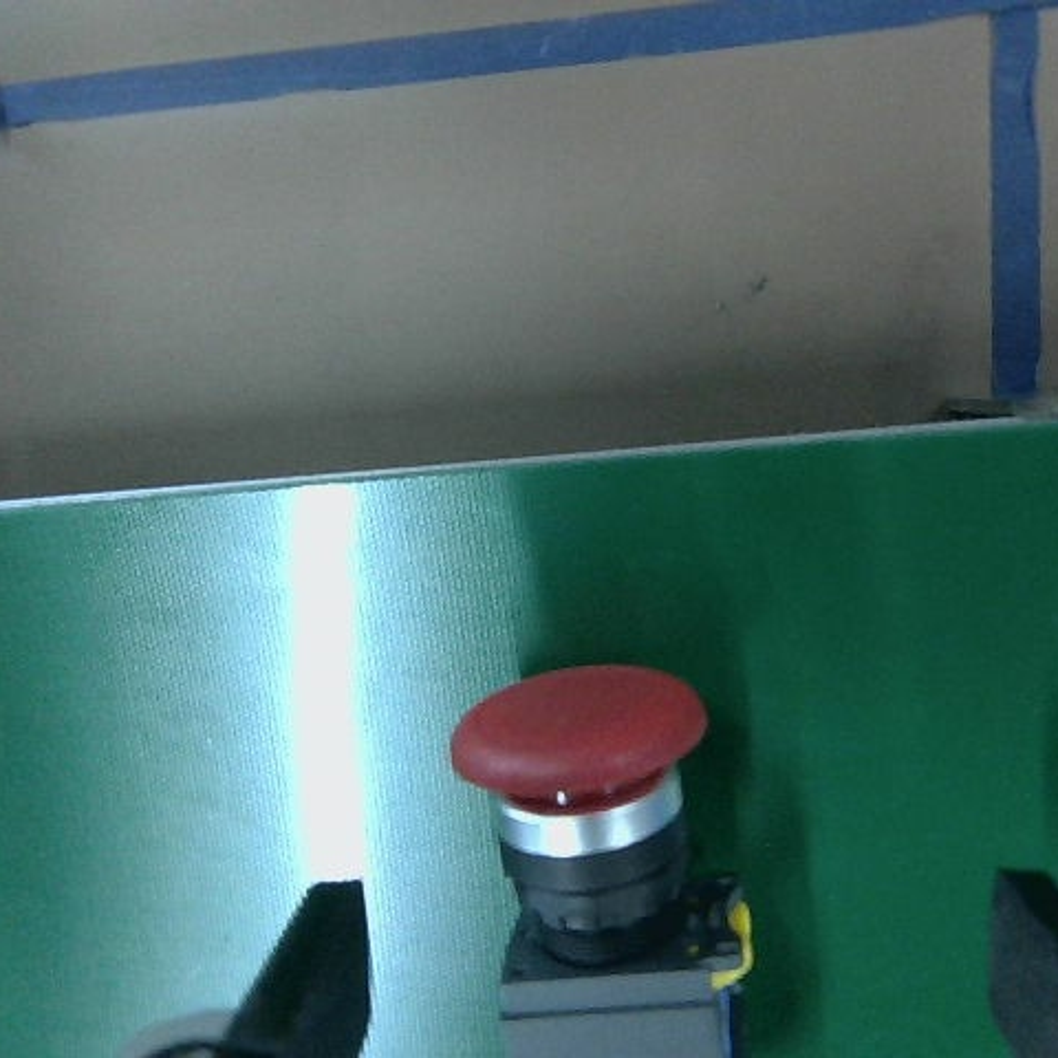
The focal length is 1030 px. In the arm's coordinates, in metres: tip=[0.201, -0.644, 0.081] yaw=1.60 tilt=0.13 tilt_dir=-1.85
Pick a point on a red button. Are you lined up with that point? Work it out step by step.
Red button: pixel (589, 732)
Spot straight below the gripper: (672, 898)
Gap right in the image ≈ -0.012 m
Gap up in the image ≈ 0.028 m
Image right, in the arm's axes = (cos(yaw), sin(yaw)) = (cos(1.60), sin(1.60)) = (-0.029, 1.000)
Image up, in the arm's axes = (-sin(yaw), cos(yaw)) = (-1.000, -0.029)
Move = gap right × image right + gap up × image up = -0.012 × (-0.029, 1.000) + 0.028 × (-1.000, -0.029) = (-0.028, -0.013) m
Target = tip + move = (0.201, -0.644) + (-0.028, -0.013) = (0.173, -0.657) m
Distance to move = √((-0.028)² + (-0.013)²) = 0.031 m
Lined up (within 0.02 m)? 0.031 ≥ 0.02, so no
